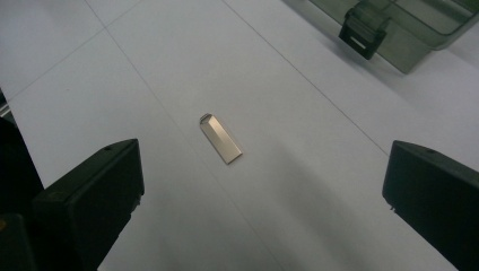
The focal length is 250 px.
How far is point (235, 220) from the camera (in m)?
0.154
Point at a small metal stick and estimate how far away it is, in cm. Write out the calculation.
Position in the image: (220, 139)
Opposite edges: (211, 143), (226, 132)
Size in pixels = √((226 - 211)² + (143 - 132)²) = 19 px
Physical size ≈ 1.3 cm
Distance from the camera = focal length · physical size / size in pixels = 250 · 1.3 / 19 = 17.1 cm
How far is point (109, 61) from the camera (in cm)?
20.7
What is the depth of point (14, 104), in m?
0.210
